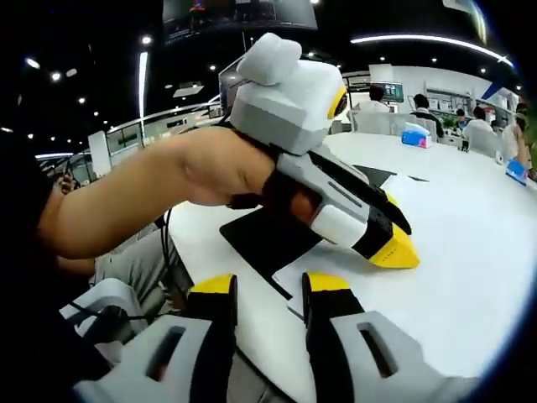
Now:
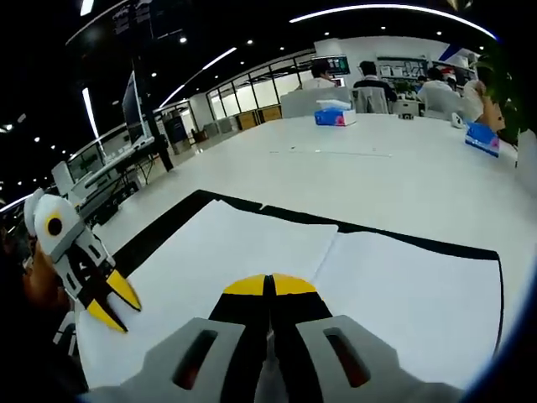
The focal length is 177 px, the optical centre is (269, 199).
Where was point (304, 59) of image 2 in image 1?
[358, 80]
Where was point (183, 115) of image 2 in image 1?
hidden
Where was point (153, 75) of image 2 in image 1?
[211, 67]
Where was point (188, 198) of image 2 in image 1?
hidden
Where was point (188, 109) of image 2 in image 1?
hidden
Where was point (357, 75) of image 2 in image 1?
[407, 105]
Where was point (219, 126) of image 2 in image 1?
hidden
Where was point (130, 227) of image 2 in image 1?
hidden
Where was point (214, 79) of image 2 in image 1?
hidden
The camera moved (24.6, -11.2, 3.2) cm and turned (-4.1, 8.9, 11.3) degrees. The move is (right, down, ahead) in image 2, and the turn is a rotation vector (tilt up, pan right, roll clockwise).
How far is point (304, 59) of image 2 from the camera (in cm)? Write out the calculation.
Same point in image 1: (358, 80)
Lens distortion: too large to triangulate
Depth ≈ 408.2 cm
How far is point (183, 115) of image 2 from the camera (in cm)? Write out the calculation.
Same point in image 1: hidden, so can't triangulate
Depth ≈ 515.1 cm
